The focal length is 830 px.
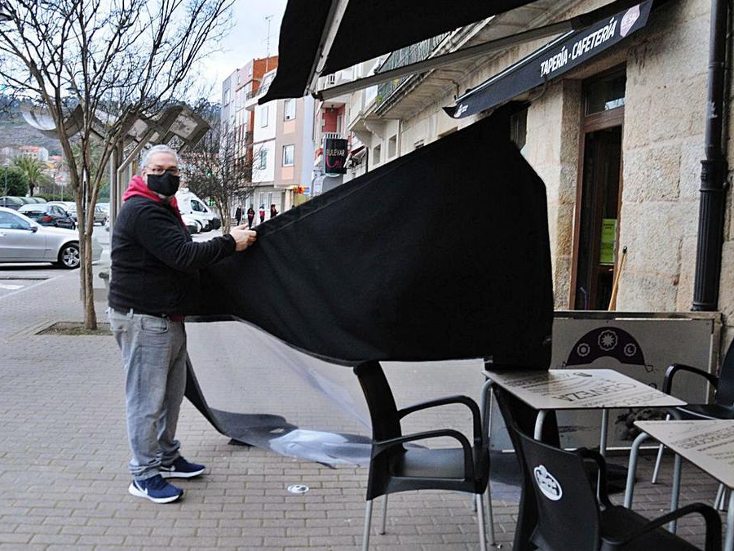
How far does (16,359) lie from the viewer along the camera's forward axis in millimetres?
9145

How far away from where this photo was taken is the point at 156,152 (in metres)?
4.87

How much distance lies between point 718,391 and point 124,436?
165 inches

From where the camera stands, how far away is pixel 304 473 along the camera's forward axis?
5365 mm

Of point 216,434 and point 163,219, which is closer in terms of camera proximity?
point 163,219

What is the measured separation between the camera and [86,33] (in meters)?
11.1

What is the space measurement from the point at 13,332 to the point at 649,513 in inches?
355

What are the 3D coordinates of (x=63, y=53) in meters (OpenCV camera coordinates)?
(-4.01, -2.93, 10.90)

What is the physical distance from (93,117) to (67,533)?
28.1 feet

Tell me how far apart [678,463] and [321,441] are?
8.00 ft

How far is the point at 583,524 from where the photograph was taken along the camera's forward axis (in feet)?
9.21

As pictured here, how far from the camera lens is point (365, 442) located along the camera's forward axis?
5844 millimetres

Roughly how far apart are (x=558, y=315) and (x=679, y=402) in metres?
1.67

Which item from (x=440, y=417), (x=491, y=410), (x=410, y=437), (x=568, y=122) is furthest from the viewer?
(x=568, y=122)

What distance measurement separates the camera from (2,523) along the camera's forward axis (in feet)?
14.3

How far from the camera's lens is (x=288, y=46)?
13.6 ft

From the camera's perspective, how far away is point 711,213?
19.6ft

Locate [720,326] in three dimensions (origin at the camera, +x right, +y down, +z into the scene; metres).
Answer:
(2.49, 0.36, 5.82)

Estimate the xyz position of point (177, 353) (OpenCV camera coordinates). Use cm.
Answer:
(-113, 46, 490)

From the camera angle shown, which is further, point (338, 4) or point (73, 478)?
point (73, 478)

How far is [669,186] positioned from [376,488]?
417cm

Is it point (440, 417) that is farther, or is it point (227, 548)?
point (440, 417)

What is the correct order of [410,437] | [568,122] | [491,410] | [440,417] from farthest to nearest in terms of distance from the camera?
1. [568,122]
2. [440,417]
3. [491,410]
4. [410,437]
